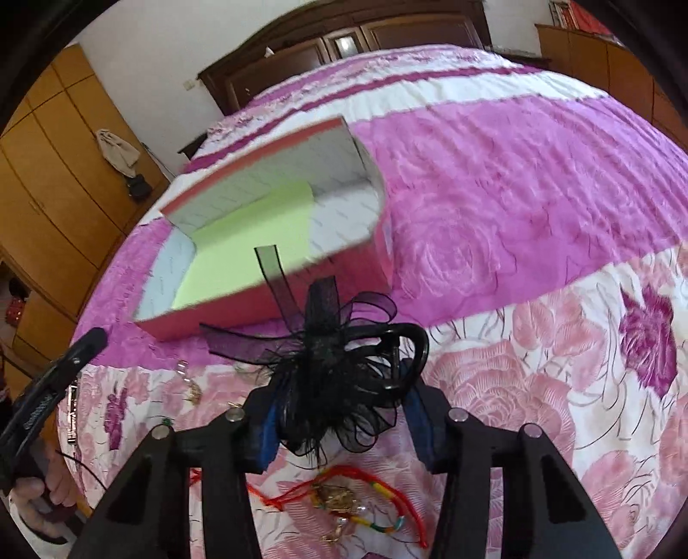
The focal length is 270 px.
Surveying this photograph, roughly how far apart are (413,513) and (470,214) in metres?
0.21

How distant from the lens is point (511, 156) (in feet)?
0.70

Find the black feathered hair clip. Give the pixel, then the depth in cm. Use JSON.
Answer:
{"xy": [340, 379], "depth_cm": 9.9}

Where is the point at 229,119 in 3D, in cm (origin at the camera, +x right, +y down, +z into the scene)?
(-61.3, -95.7, 106.9)

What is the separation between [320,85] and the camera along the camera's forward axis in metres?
0.88

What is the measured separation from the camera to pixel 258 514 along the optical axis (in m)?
0.12

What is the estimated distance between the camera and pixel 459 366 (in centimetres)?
13.9

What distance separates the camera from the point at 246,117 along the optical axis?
0.99m

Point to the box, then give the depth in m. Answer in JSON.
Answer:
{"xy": [241, 224], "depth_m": 0.309}

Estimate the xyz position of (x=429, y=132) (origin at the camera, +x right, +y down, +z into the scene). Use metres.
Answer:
(0.115, -0.225, 0.292)

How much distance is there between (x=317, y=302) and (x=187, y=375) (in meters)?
0.18

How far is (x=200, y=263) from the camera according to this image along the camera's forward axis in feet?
1.03

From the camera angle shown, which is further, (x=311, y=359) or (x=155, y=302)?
(x=155, y=302)

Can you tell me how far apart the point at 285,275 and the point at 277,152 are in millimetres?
162

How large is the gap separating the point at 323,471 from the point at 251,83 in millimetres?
2002

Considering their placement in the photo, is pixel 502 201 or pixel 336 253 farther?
pixel 502 201

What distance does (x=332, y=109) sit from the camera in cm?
52.7

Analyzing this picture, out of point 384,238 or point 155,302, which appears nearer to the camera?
point 384,238

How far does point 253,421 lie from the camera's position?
74 mm
